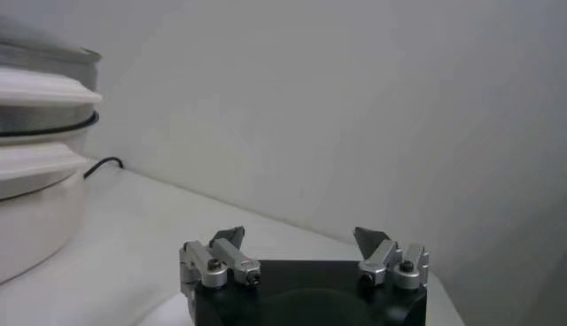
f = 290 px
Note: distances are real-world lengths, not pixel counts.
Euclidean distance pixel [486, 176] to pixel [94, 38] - 752 millimeters
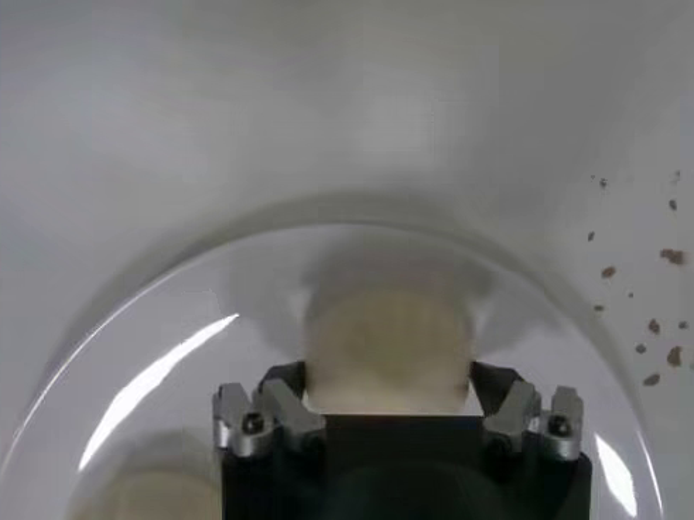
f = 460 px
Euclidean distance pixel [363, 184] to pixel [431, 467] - 156 millimeters
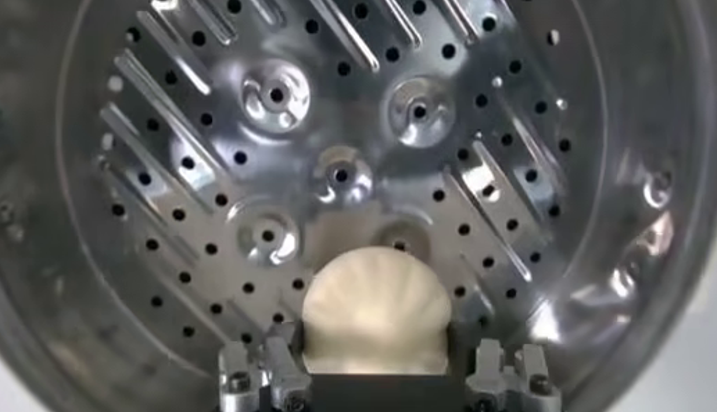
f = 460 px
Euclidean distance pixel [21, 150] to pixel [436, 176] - 196 millimeters
